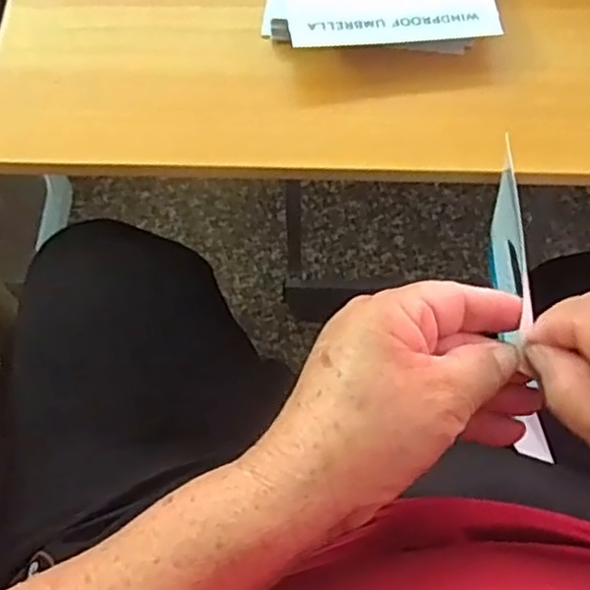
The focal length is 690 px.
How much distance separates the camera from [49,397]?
0.471m

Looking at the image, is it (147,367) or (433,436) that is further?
(147,367)

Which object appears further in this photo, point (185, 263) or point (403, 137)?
point (185, 263)

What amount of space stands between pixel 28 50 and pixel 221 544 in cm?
31.4

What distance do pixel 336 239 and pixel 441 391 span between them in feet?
2.501

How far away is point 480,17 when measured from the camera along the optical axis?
385 mm

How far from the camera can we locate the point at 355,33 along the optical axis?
0.388m

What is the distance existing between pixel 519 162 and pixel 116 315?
0.314 m

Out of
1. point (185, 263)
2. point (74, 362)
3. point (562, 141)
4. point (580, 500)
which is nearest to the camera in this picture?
point (580, 500)

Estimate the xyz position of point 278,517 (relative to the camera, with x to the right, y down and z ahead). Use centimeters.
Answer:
(-0.5, 6.9, 21.3)

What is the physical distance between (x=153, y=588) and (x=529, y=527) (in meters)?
0.155

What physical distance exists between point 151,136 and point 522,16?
23.2 cm

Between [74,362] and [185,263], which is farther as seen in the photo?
[185,263]

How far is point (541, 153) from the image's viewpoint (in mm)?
371

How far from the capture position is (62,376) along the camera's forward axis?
1.590 ft

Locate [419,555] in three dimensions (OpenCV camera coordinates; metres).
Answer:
(0.049, 0.102, 0.268)

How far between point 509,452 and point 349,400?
171 mm

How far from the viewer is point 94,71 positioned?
1.310ft

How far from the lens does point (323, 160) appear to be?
0.385m

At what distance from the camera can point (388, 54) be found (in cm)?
39.6

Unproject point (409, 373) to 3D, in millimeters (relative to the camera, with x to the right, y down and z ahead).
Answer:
(38, 26, 223)

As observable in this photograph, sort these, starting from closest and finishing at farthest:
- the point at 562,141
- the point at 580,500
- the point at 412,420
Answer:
the point at 412,420 → the point at 580,500 → the point at 562,141

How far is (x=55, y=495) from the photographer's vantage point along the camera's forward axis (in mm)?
441
